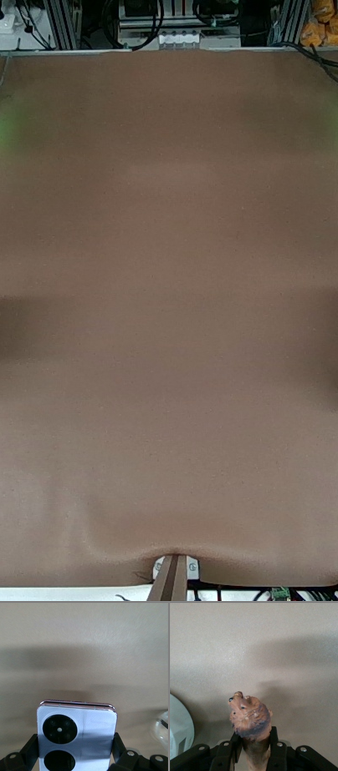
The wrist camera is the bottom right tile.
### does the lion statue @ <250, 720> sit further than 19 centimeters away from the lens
No.

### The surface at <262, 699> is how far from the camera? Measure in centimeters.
The camera is 17.3 centimeters from the surface at <262, 699>.

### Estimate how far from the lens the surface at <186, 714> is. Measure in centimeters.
It's roughly 18.7 centimeters from the lens.

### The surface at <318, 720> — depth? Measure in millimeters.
Maybe 168 millimeters.

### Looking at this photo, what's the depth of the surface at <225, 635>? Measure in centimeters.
The camera is 16.2 centimeters from the surface at <225, 635>.

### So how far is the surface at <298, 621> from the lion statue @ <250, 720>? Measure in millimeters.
Best guess: 119 millimeters.

